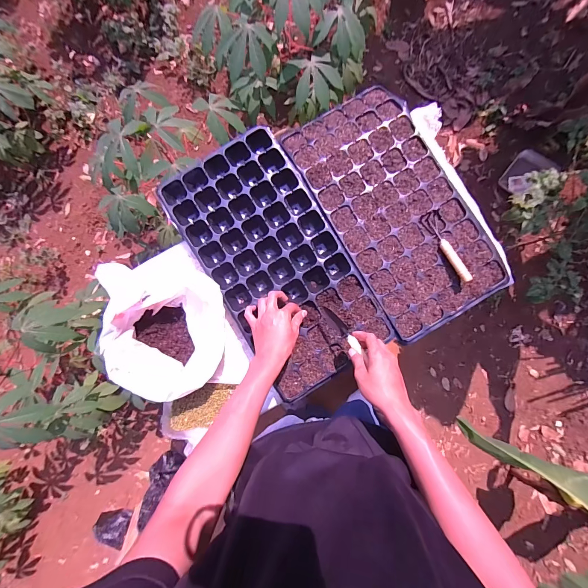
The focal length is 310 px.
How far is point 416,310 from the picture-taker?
2.149ft

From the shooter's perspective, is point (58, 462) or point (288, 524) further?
point (58, 462)

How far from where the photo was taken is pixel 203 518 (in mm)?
351

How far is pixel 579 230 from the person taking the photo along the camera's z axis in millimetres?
896

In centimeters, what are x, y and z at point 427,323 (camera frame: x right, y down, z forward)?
(28.0, 6.2, 65.6)

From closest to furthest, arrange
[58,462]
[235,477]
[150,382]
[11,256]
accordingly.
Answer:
[235,477] < [150,382] < [58,462] < [11,256]

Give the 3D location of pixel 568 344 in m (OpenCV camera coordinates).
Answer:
(1.297, 0.239, 1.483)

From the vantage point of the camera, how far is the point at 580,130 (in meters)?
0.854

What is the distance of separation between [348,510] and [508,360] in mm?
1534

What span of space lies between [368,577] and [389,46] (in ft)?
6.276

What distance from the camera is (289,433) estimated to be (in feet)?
1.628

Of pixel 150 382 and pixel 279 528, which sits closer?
pixel 279 528

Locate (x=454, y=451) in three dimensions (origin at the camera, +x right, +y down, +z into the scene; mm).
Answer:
(755, 743, 1477)

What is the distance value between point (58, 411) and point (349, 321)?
0.854 metres

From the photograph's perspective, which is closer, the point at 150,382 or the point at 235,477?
the point at 235,477

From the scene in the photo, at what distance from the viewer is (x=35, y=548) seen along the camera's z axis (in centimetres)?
130.2

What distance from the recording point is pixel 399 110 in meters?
0.676

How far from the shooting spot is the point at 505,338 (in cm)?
148.4

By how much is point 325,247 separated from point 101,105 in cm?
145.3

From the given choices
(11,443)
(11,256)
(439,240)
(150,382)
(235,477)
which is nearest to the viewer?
(235,477)

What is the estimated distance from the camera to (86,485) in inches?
52.99

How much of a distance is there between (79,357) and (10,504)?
0.749 m

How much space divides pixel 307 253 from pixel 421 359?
99.2 centimetres
